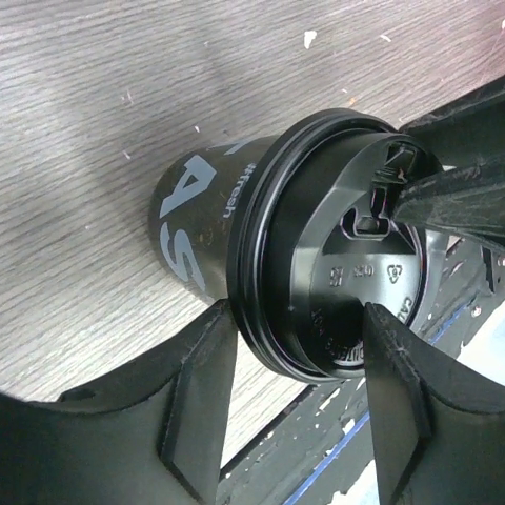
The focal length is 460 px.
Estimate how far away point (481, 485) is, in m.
0.056
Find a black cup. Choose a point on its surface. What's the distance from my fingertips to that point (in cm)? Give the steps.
Where the fingertips would meet: at (297, 309), depth ≈ 14.9 cm
Black cup: at (276, 236), depth ≈ 12.8 cm
Forward = object depth - fingertip depth = 12.8 - 14.9 = -2.1 cm
Right of the fingertips ≈ -0.6 cm
Down from the fingertips ≈ -2.3 cm
Total distance = sqrt(forward^2 + right^2 + down^2) = sqrt((-2.1)^2 + (-0.6)^2 + (-2.3)^2) = 3.2 cm
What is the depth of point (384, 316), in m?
0.126
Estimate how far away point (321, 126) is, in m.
0.135
